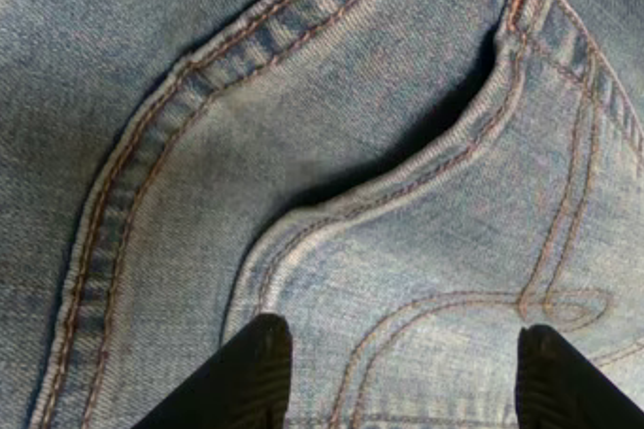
Left or right of the claw is the jeans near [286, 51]?
Left.
Is it an upward or downward move in the gripper's image to point at the jeans?
Up.
Please estimate how far the jeans lies ahead of the gripper tips along its pointing axis. (Unit: millimetres)
91 millimeters.
